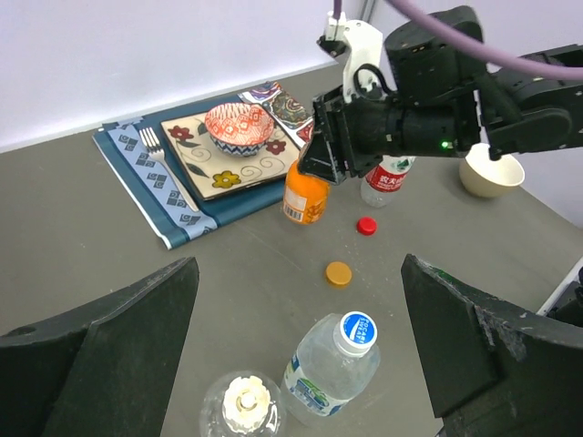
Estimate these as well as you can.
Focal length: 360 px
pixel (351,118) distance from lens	14.1 inches
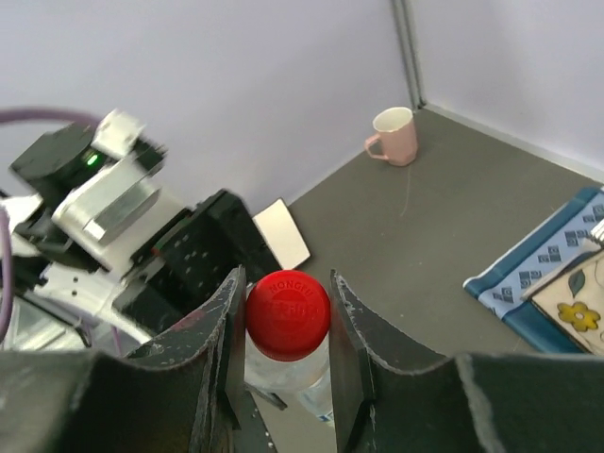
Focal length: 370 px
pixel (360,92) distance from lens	35.7 inches
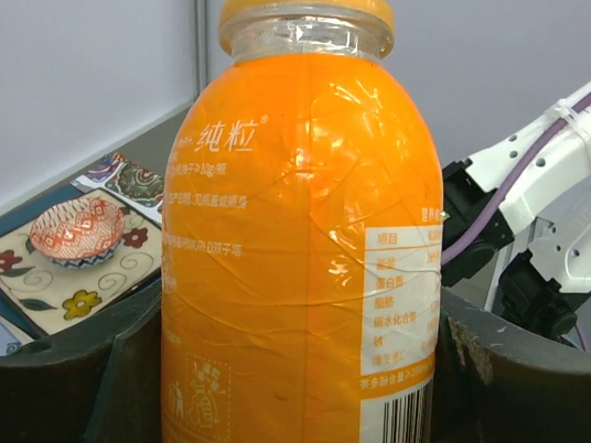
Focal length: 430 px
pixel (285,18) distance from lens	3.3 inches
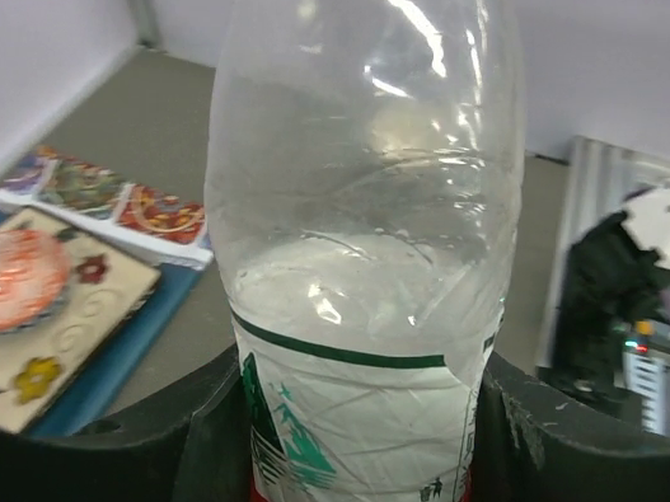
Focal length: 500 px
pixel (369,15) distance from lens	2.9 inches
